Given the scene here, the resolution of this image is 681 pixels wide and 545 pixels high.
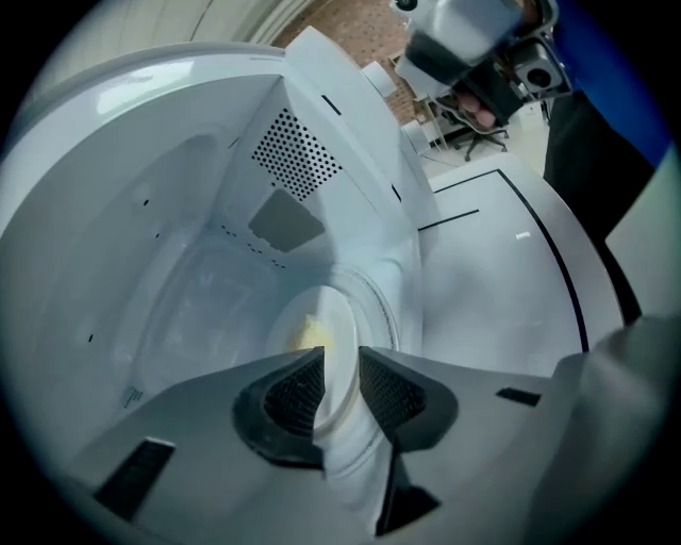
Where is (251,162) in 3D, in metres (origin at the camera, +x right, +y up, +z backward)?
(-0.084, 0.100, -0.122)

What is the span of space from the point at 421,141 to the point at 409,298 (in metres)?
0.16

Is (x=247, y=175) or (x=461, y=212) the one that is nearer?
(x=247, y=175)

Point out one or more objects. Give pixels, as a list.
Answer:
- white plate (338, 319)

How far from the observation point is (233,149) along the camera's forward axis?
109 millimetres

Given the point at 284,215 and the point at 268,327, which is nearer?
the point at 284,215

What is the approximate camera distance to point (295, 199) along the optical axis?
15.2cm

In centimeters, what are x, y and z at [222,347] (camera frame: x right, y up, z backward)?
(-18.4, -12.1, -20.2)

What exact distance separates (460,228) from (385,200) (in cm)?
11.1

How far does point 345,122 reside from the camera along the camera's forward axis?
3.81 inches

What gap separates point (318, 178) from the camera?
0.428 ft

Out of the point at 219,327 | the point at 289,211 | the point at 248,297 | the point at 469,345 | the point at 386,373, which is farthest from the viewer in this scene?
the point at 248,297

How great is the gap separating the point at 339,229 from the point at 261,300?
0.640 ft

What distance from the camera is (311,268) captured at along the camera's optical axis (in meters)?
0.25

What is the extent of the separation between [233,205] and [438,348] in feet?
0.90

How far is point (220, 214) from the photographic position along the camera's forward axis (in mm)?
189

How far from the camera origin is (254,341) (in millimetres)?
239

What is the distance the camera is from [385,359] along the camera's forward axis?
0.07 meters
